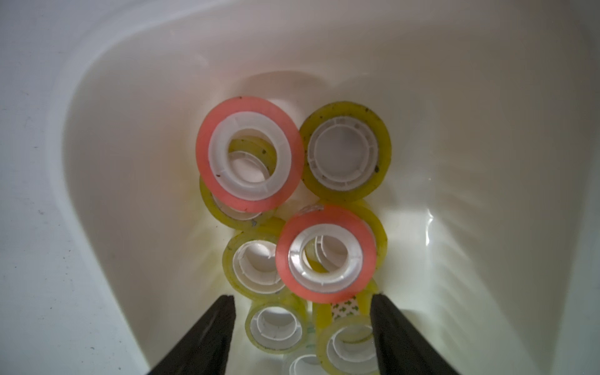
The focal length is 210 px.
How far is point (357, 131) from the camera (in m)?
0.108
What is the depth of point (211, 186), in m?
0.108
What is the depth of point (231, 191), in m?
0.109
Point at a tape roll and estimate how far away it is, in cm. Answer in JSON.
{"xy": [344, 134], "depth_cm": 11.0}
